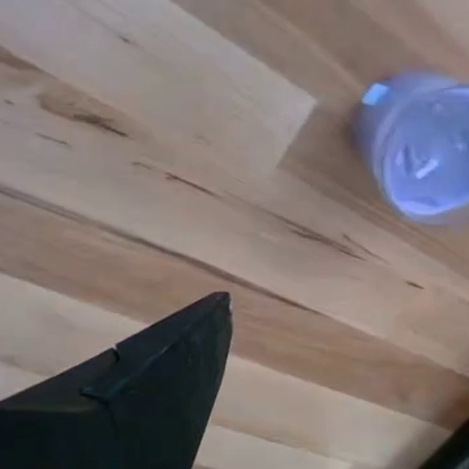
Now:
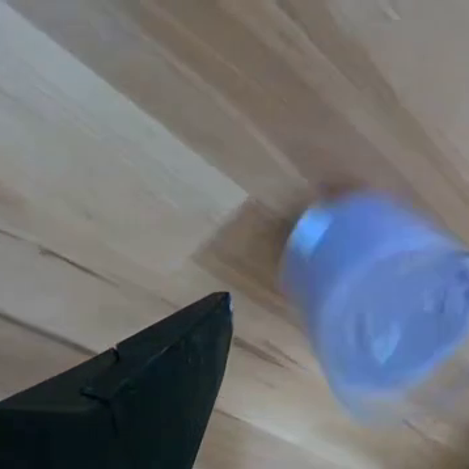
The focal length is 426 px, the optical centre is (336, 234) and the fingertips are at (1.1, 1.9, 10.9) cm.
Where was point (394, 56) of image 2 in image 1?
out of view
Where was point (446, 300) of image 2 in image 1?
out of view
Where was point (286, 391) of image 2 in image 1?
[368, 281]
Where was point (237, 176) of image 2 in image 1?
[307, 87]
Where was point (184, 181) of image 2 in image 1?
[267, 97]
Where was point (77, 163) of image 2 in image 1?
[190, 95]
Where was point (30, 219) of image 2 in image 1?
[159, 150]
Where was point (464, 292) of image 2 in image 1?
out of view
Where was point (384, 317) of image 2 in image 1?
[425, 147]
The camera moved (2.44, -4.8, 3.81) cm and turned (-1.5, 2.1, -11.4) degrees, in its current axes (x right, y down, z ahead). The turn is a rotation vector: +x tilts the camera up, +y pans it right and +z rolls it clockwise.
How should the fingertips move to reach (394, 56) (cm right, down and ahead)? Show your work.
Match in image 1: out of view, so can't triangulate
Estimated depth ≈ 11.8 cm
Right of the camera = (x - centre x) × depth / focal length = (394 - 336) × 11.8 / 426 = 1.6 cm
Down from the camera = (y - centre y) × depth / focal length = (56 - 234) × 11.8 / 426 = -4.9 cm
From the fingertips = (right, down, depth) - fingertips = (1.6, -4.9, 11.8) - (1.1, 1.9, 10.9) = (0.5, -6.8, 0.9) cm
Between the fingers? no
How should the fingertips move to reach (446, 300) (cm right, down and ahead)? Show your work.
Match in image 1: out of view, so can't triangulate
Estimated depth ≈ 12.5 cm
Right of the camera = (x - centre x) × depth / focal length = (446 - 336) × 12.5 / 426 = 3.2 cm
Down from the camera = (y - centre y) × depth / focal length = (300 - 234) × 12.5 / 426 = 1.9 cm
From the fingertips = (right, down, depth) - fingertips = (3.2, 1.9, 12.5) - (1.1, 1.9, 10.9) = (2.1, 0.0, 1.6) cm
Between the fingers? maybe
